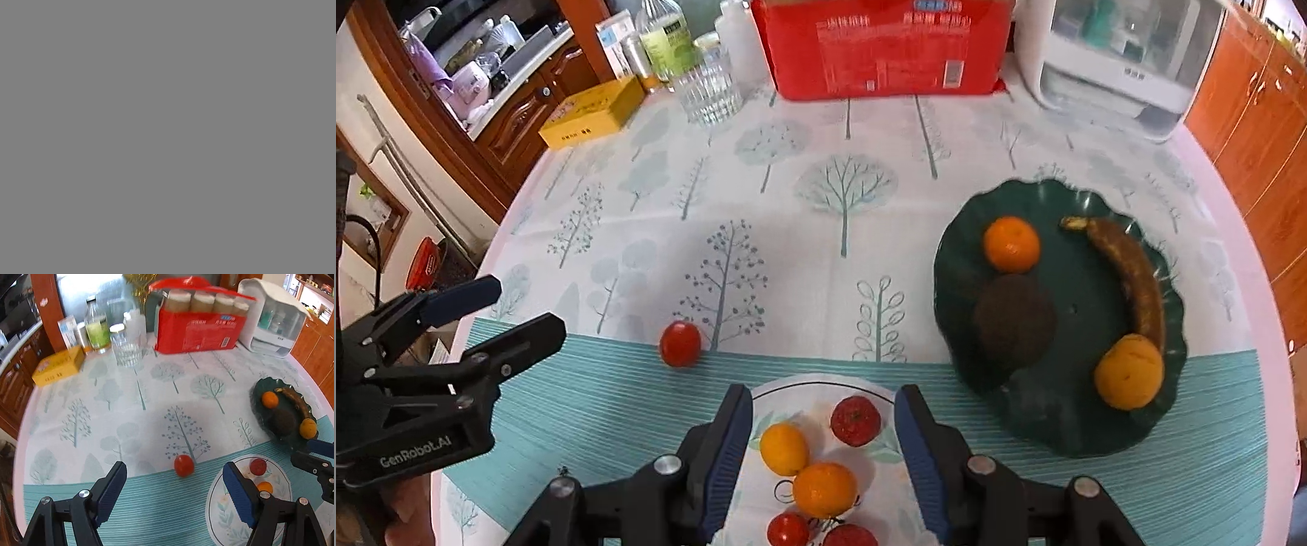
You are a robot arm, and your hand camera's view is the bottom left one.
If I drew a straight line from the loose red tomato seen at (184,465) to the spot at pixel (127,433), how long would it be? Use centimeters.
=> 12.7
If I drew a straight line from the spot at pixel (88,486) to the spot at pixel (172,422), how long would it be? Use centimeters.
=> 20.5
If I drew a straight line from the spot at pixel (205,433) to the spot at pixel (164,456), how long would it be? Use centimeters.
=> 9.2
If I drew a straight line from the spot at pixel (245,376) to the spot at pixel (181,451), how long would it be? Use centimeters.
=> 29.9
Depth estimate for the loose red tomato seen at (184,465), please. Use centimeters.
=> 22.1
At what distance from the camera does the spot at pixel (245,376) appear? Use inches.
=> 15.4
